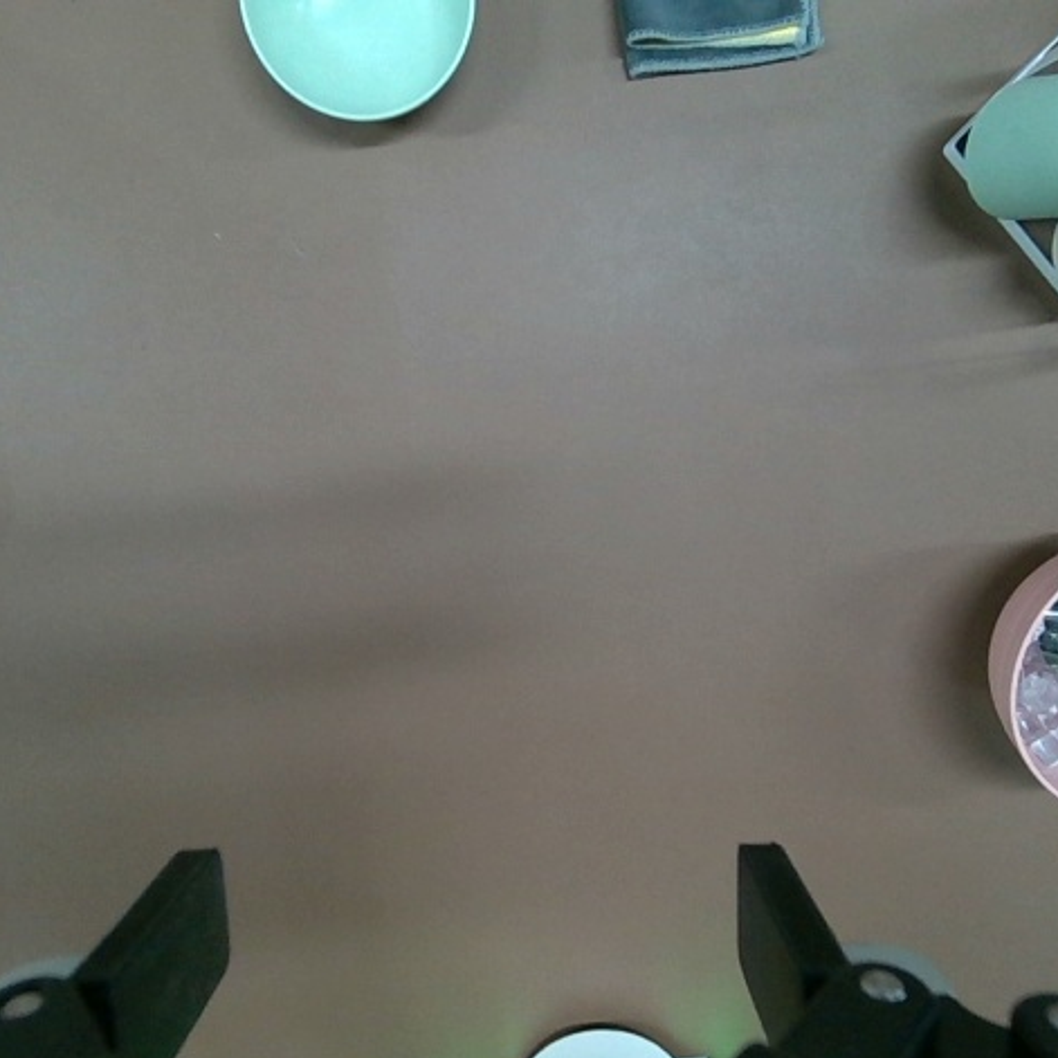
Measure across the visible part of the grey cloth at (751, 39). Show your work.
True span ~ 12.7 cm
Opposite edges: (623, 39), (823, 39)
Span in pixels = 823 - 623 = 200 px
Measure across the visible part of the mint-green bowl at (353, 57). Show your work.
True span ~ 11.8 cm
Opposite edges: (261, 60), (459, 60)
Span in pixels = 459 - 261 = 198 px
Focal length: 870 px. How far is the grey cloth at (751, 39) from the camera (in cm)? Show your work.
Distance from the camera = focal length * true span / span in pixels = 870 * 12.7 / 200 = 55.2 cm
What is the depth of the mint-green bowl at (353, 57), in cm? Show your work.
Distance from the camera = focal length * true span / span in pixels = 870 * 11.8 / 198 = 51.8 cm
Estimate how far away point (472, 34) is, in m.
0.55
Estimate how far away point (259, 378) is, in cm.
59.2
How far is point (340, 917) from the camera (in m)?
0.68
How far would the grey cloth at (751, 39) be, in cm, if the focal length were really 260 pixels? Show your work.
Distance from the camera = focal length * true span / span in pixels = 260 * 12.7 / 200 = 16.5 cm
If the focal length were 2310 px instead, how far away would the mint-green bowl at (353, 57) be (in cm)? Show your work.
Distance from the camera = focal length * true span / span in pixels = 2310 * 11.8 / 198 = 137.7 cm
